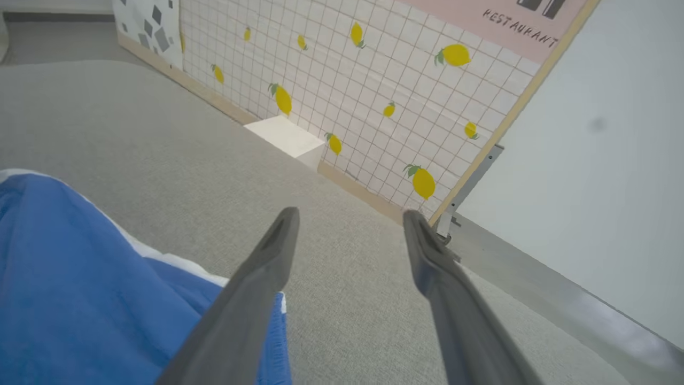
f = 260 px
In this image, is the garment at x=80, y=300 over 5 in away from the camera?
yes
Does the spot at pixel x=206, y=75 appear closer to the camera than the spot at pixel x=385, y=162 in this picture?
no
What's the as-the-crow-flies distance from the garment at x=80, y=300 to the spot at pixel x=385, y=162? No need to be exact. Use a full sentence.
The distance from the garment at x=80, y=300 to the spot at pixel x=385, y=162 is 31 in.
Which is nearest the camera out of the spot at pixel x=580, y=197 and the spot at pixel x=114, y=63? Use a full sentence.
Checking the spot at pixel x=580, y=197 against the spot at pixel x=114, y=63, the one with less depth is the spot at pixel x=114, y=63.
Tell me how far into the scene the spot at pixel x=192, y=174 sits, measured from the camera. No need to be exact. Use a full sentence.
From the viewpoint of this photo, the spot at pixel x=192, y=174 is 13 in away.
